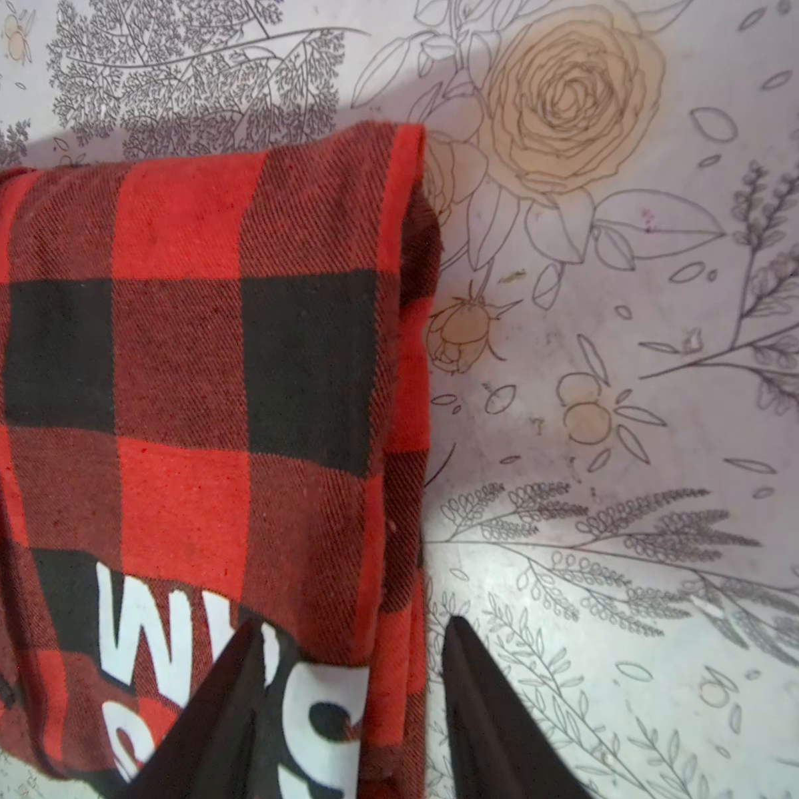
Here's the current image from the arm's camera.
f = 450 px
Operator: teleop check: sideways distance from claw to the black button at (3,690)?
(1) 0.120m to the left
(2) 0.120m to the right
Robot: 1
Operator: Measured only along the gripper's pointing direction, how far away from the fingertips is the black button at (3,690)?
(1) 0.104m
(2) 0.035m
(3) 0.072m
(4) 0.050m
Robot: 2
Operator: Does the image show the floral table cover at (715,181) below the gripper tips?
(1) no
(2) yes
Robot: 1
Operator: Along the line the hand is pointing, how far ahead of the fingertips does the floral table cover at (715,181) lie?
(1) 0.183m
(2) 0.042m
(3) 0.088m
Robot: 2
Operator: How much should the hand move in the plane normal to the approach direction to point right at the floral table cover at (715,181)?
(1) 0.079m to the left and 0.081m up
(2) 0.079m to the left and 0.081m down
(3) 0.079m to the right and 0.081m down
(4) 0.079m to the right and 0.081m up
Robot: 4
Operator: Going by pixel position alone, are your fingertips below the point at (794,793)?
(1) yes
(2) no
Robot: 2
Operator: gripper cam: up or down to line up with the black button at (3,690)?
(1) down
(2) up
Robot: 1
